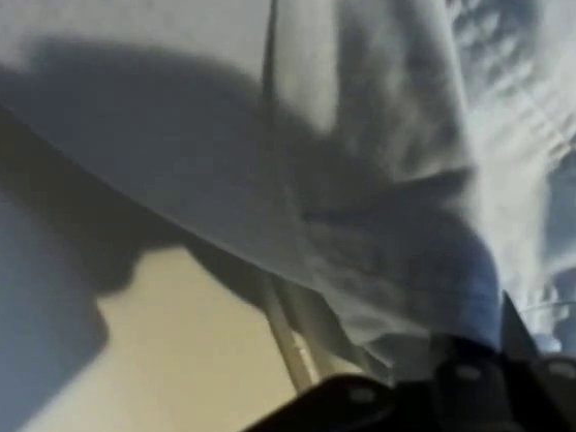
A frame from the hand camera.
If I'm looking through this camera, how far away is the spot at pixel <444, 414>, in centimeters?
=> Its depth is about 10.9 cm.
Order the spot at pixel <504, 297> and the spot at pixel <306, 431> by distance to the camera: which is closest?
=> Pretty sure it's the spot at pixel <306, 431>.
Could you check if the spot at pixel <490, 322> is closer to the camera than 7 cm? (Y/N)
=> N
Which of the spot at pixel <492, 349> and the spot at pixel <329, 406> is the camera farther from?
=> The spot at pixel <492, 349> is further.
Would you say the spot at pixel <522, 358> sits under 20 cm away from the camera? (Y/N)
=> Y
